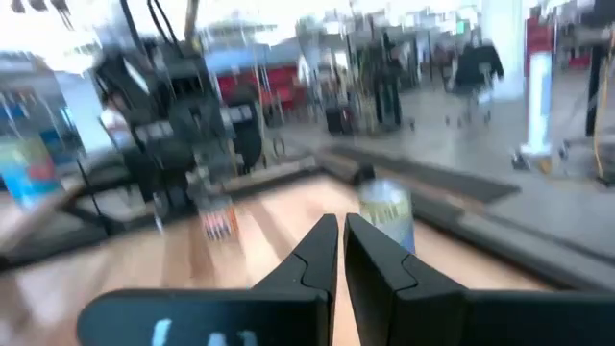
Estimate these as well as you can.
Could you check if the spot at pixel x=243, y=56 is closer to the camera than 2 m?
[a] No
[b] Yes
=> [a] No
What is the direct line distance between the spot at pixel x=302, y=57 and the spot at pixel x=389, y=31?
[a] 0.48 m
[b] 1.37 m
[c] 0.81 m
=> [b] 1.37 m
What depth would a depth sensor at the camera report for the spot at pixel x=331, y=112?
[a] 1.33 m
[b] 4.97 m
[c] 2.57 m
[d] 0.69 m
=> [b] 4.97 m
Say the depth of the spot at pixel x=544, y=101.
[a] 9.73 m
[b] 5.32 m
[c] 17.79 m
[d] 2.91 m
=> [d] 2.91 m
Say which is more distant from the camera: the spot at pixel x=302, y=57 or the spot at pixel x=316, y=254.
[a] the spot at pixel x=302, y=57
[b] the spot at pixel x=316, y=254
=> [a] the spot at pixel x=302, y=57
